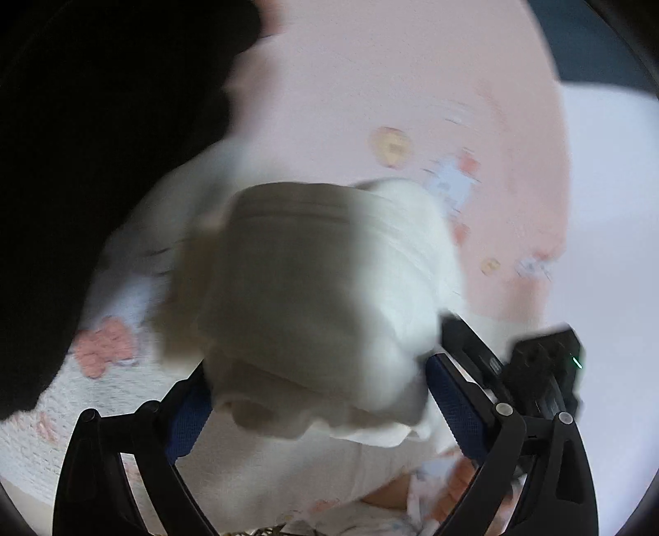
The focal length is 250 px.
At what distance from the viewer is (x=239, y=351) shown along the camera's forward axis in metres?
0.098
